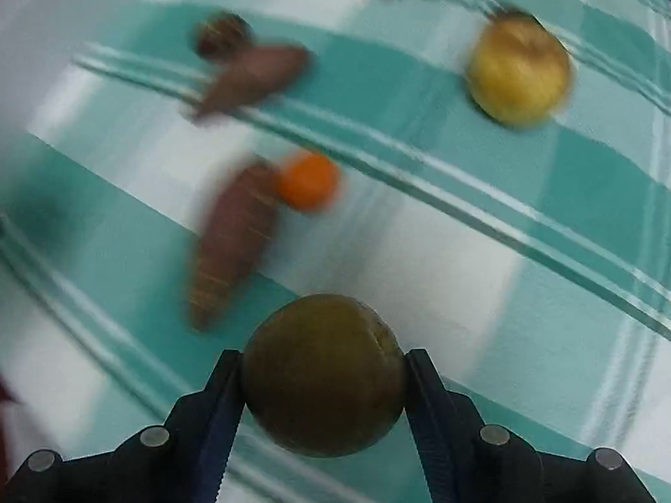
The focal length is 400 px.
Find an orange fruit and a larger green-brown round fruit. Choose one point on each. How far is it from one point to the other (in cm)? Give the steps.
Orange fruit: at (307, 185), depth ≈ 19.7 cm
Larger green-brown round fruit: at (324, 368), depth ≈ 9.5 cm
Gap in the image plane ≈ 6.4 cm
Depth gap = 19.7 − 9.5 = 10.2 cm
Total distance = √(gap in the image plane² + depth gap²) = √(6.4² + 10.2²) = 12.0 cm
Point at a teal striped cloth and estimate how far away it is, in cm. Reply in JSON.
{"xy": [615, 272], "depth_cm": 18.0}
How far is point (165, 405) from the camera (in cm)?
19.3
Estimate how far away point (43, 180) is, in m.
0.26
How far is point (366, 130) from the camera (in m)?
0.23
